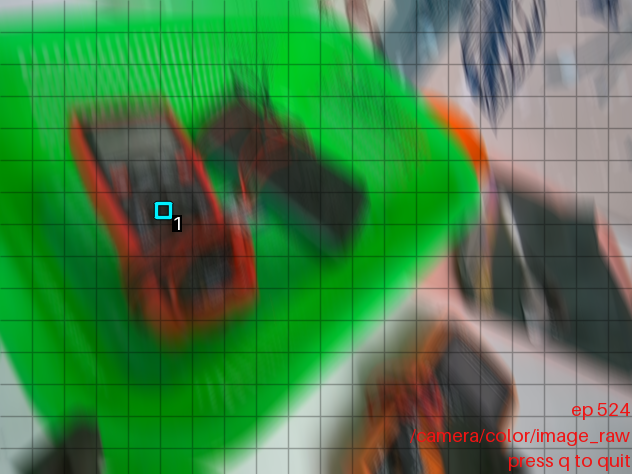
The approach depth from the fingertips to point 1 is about 16.0 cm.
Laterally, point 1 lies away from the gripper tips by 7.4 cm to the left.
